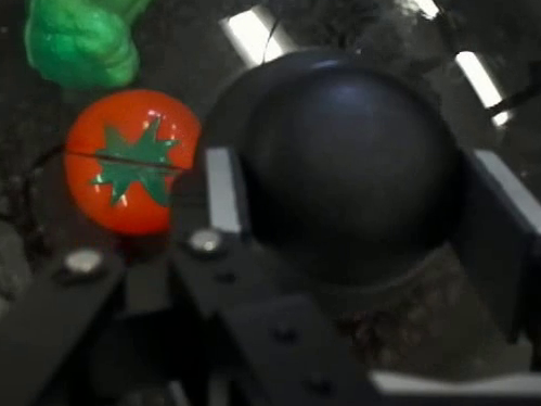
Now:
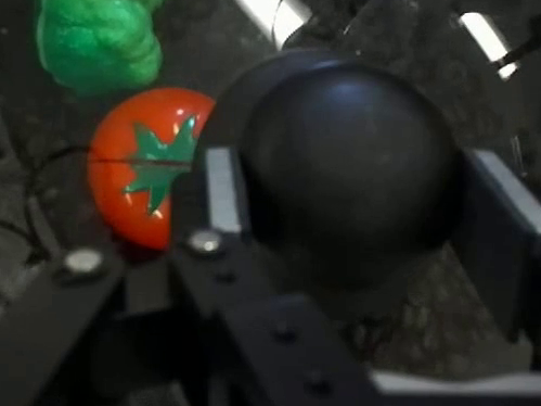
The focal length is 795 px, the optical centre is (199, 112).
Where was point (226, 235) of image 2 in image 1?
on the gripper
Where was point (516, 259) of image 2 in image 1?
on the gripper
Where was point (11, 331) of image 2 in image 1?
on the gripper
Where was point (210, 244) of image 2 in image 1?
on the gripper
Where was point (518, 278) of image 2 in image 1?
on the gripper
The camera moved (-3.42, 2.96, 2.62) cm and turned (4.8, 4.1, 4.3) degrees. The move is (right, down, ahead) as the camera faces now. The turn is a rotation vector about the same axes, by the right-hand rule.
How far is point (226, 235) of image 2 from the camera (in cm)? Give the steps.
In image 1: it moves with the camera, so can't triangulate
Estimated depth ~ 12.7 cm
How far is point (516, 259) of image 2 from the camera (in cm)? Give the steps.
In image 1: it moves with the camera, so can't triangulate
Estimated depth ~ 13.7 cm
